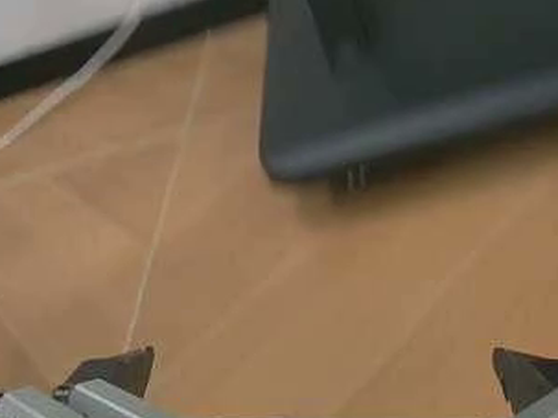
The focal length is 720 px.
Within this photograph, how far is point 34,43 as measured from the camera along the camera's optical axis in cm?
104.9

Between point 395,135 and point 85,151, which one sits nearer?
point 395,135

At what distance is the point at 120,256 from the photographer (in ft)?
2.325

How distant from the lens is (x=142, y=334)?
0.614 meters

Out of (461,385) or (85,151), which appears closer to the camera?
(461,385)

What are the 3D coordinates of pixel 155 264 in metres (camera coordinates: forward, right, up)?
(0.680, -0.115, -0.052)

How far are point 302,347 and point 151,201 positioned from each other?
28.8 cm

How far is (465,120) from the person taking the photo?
53.7cm

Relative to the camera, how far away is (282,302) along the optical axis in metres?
0.583

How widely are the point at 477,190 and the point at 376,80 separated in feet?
0.410

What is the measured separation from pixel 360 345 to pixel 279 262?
124mm

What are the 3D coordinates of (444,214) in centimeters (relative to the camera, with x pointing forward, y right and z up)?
(58.6, 13.5, -0.4)

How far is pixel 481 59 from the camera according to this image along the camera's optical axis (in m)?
0.572

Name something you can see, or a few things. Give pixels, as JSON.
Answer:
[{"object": "white cable", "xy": [65, 87]}]

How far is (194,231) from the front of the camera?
0.693 metres

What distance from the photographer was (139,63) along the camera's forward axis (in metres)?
1.026

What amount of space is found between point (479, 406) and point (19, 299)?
0.467 metres

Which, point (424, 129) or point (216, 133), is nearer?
point (424, 129)
